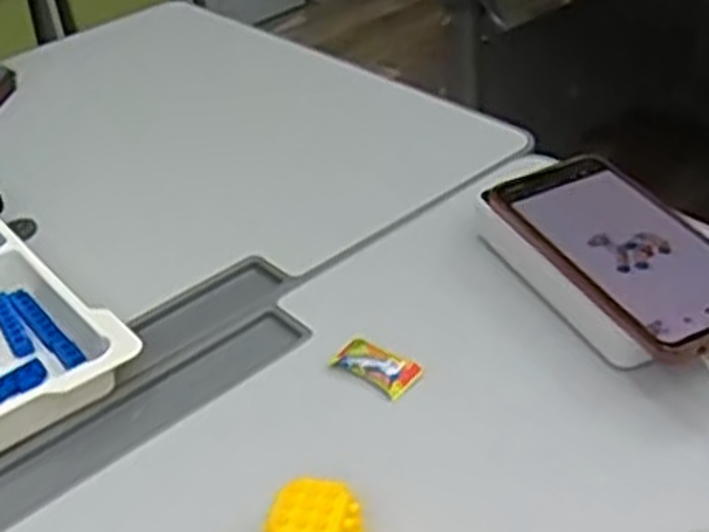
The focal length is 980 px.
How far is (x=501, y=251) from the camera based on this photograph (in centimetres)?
57.2

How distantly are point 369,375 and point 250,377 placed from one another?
6.7 cm

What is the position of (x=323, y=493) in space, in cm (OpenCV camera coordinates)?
(-1.3, 9.5, 41.0)

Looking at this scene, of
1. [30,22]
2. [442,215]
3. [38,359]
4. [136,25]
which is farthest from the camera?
[30,22]

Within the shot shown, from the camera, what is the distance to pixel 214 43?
33.88 inches

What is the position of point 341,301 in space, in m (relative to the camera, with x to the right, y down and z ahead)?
(-0.007, 0.020, 0.557)

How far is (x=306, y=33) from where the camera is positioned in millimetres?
2668

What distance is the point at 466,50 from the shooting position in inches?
50.29

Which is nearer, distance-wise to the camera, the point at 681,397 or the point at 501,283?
the point at 681,397

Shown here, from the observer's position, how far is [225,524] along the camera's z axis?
1.464 feet

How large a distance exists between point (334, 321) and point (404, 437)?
9.1 cm

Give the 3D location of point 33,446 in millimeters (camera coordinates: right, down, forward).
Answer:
(-162, 91, 501)

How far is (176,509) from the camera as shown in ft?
1.499

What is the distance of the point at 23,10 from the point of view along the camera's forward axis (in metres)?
2.151

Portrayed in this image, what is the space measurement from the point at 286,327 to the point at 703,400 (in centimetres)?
22.4

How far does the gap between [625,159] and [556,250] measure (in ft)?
4.723

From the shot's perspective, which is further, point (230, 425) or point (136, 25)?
point (136, 25)

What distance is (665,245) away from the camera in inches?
19.97

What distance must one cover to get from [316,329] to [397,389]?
71 mm

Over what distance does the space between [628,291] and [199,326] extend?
9.61 inches

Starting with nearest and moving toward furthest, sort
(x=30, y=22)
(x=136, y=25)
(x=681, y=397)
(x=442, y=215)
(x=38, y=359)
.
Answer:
(x=681, y=397)
(x=38, y=359)
(x=442, y=215)
(x=136, y=25)
(x=30, y=22)

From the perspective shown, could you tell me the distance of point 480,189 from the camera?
1.975 ft

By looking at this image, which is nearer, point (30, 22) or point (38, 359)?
point (38, 359)
